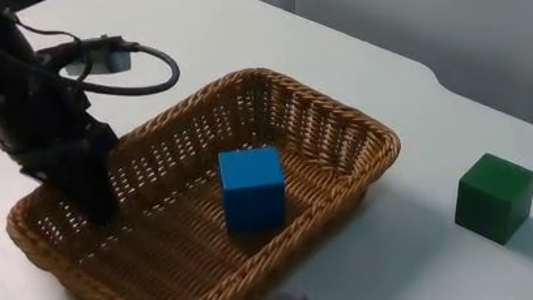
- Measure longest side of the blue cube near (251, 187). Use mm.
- 71mm
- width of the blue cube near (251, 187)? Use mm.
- 51mm
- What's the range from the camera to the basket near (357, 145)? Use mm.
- 733mm
